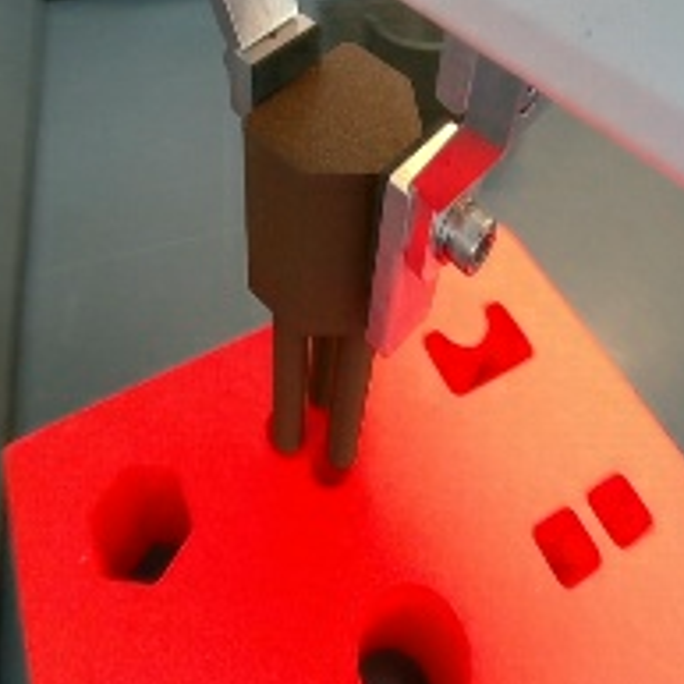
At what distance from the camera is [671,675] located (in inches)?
6.88

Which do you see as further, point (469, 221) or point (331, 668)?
point (331, 668)

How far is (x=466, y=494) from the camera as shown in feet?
0.66

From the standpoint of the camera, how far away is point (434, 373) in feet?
0.74

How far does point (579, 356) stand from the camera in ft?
0.78

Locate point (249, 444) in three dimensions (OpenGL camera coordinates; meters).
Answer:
(-0.034, -0.029, -0.203)

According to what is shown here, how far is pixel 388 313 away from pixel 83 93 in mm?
357

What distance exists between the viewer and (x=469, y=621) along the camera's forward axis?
17.7cm

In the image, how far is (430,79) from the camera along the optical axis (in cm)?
34.5

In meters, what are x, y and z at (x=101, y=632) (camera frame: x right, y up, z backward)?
(-0.075, -0.068, -0.165)

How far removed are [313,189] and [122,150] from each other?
0.29 m

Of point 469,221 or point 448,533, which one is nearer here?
point 469,221

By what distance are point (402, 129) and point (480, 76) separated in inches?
1.06

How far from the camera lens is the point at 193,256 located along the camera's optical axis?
0.32 metres

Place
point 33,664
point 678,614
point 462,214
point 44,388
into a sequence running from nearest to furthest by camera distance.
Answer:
1. point 462,214
2. point 33,664
3. point 678,614
4. point 44,388

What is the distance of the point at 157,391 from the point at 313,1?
1.174 feet

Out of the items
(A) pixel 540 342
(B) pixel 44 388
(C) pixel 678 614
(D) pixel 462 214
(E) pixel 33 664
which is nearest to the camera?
(D) pixel 462 214

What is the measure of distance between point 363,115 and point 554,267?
241mm

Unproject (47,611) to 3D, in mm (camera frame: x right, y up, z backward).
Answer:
(-93, -64, -166)

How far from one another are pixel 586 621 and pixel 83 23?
468 mm

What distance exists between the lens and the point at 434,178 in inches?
4.29

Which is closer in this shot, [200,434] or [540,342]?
[200,434]

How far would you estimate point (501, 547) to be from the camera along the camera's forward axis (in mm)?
191
